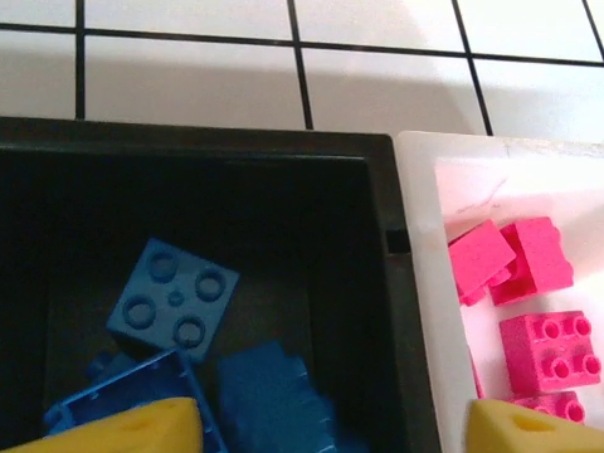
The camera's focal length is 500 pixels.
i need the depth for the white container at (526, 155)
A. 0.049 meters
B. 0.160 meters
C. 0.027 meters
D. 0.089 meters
B
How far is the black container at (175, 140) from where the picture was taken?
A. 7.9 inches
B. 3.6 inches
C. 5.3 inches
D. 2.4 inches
C
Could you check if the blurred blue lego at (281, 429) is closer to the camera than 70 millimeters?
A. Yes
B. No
B
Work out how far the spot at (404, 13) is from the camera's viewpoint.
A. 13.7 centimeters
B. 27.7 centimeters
B
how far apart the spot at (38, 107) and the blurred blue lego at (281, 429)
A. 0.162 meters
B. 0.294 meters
A
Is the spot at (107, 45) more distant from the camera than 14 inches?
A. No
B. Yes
A
